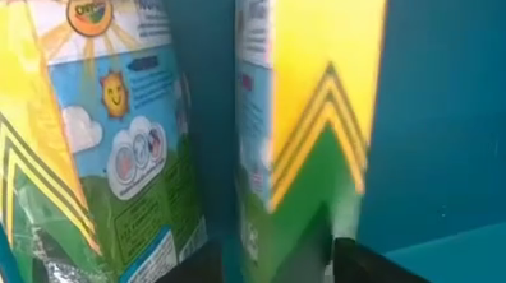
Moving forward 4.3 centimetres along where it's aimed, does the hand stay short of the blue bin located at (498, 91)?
Yes.
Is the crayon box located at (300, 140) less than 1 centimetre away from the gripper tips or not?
No.
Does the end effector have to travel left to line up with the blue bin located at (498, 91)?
No.
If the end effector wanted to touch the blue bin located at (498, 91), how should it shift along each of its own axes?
11.3 centimetres to the right / 2.9 centimetres up / 10.8 centimetres forward.
